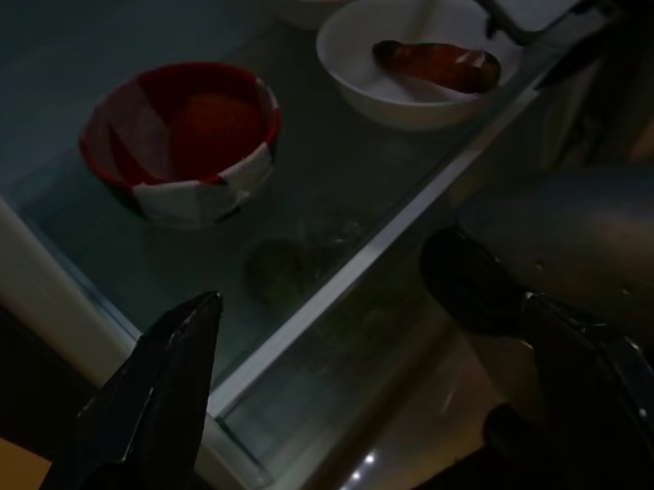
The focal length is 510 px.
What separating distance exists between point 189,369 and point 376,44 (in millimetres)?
403

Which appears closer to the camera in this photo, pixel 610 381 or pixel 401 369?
pixel 610 381

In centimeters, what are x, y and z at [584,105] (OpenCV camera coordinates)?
(26.1, -14.1, 50.1)

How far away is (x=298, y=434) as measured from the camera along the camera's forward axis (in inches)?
19.04

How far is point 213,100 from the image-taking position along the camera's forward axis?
38.1 centimetres

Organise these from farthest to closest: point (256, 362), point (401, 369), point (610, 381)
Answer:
point (401, 369) → point (256, 362) → point (610, 381)

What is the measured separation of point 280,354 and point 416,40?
30.6 centimetres

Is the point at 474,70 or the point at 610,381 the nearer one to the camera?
the point at 610,381

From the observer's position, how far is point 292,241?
0.522m

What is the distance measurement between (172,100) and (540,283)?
11.76 inches

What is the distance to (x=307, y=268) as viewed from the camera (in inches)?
20.11

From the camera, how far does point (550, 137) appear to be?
0.540 m

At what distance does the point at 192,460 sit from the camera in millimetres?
88

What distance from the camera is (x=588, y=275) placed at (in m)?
0.268

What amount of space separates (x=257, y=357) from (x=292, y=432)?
20.9cm

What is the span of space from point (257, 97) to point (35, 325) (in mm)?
227

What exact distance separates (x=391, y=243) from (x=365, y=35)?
201mm

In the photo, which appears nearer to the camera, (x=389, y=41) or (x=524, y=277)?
(x=524, y=277)

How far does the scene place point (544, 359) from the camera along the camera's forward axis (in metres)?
0.098

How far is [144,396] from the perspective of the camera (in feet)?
0.236

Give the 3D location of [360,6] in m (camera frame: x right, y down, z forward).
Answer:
(0.029, -0.209, 0.441)

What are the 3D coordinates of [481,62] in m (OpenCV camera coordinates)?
(0.112, -0.132, 0.359)

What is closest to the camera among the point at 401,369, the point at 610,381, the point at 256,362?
the point at 610,381
